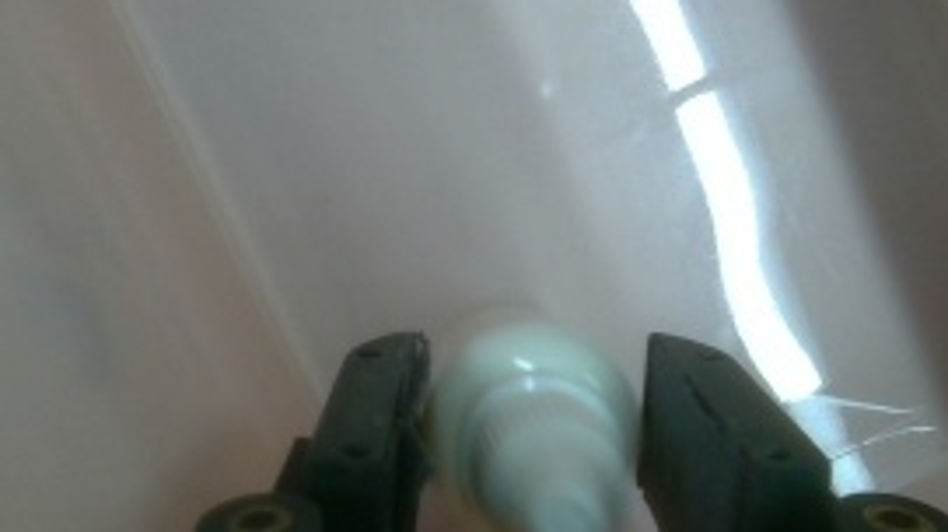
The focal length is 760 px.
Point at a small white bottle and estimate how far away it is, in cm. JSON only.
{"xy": [529, 397], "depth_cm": 8.5}
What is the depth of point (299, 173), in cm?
15.3
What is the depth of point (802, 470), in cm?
7.2
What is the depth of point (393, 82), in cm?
14.9
